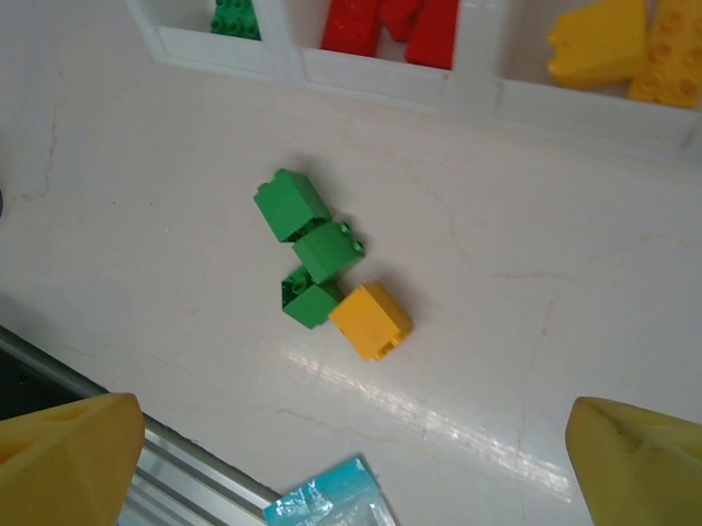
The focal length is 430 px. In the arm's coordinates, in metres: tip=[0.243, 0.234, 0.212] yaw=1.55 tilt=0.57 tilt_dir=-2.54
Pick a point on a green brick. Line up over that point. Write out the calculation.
Green brick: pixel (291, 205)
Spot straight below the gripper: (460, 311)
Gap right in the picture ≈ -0.105 m
Gap up in the picture ≈ 0.070 m
Picture right, in the arm's axes = (cos(yaw), sin(yaw)) = (cos(1.55), sin(1.55)) = (0.021, 1.000)
Picture up, in the arm's axes = (-sin(yaw), cos(yaw)) = (-1.000, 0.021)
Move = gap right × picture right + gap up × picture up = -0.105 × (0.021, 1.000) + 0.070 × (-1.000, 0.021) = (-0.072, -0.104) m
Goal = tip + move = (0.243, 0.234) + (-0.072, -0.104) = (0.171, 0.130) m
Length of the move = √((-0.072)² + (-0.104)²) = 0.126 m
Lined up to begin with (within 0.02 m)? 0.126 ≥ 0.02, so no
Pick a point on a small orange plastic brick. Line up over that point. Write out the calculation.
Small orange plastic brick: pixel (669, 79)
Spot straight below the gripper: (460, 311)
Gap right in the picture ≈ 0.106 m
Gap up in the picture ≈ 0.127 m
Picture right, in the arm's axes = (cos(yaw), sin(yaw)) = (cos(1.55), sin(1.55)) = (0.021, 1.000)
Picture up, in the arm's axes = (-sin(yaw), cos(yaw)) = (-1.000, 0.021)
Move = gap right × picture right + gap up × picture up = 0.106 × (0.021, 1.000) + 0.127 × (-1.000, 0.021) = (-0.125, 0.109) m
Goal = tip + move = (0.243, 0.234) + (-0.125, 0.109) = (0.118, 0.343) m
Length of the move = √((-0.125)² + 0.109²) = 0.166 m
Lined up to begin with (within 0.02 m)? 0.166 ≥ 0.02, so no
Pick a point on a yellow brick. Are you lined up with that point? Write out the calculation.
Yellow brick: pixel (371, 320)
Spot straight below the gripper: (460, 311)
Gap right in the picture ≈ -0.050 m
Gap up in the picture ≈ -0.004 m
Picture right, in the arm's axes = (cos(yaw), sin(yaw)) = (cos(1.55), sin(1.55)) = (0.021, 1.000)
Picture up, in the arm's axes = (-sin(yaw), cos(yaw)) = (-1.000, 0.021)
Move = gap right × picture right + gap up × picture up = -0.050 × (0.021, 1.000) + (-0.004) × (-1.000, 0.021) = (0.003, -0.050) m
Goal = tip + move = (0.243, 0.234) + (0.003, -0.050) = (0.246, 0.184) m
Length of the move = √(0.003² + (-0.050)²) = 0.050 m
Lined up (within 0.02 m)? 0.050 ≥ 0.02, so no
